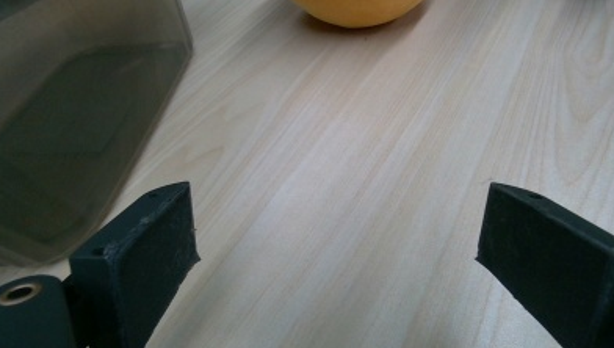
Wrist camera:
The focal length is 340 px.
the spot at pixel column 279, row 254 distance from viewpoint: 153mm.
the spot at pixel column 65, row 126 distance from viewpoint: 155mm.
the spot at pixel column 149, row 271 distance from viewpoint: 72mm.
the spot at pixel column 94, row 43 distance from viewpoint: 167mm.
the spot at pixel column 74, row 254 distance from viewpoint: 62mm.
the spot at pixel column 41, row 18 distance from viewpoint: 139mm.
the spot at pixel column 122, row 314 camera distance: 63mm.
measured distance the spot at pixel column 149, row 271 to the spot at pixel column 94, row 43: 147mm.
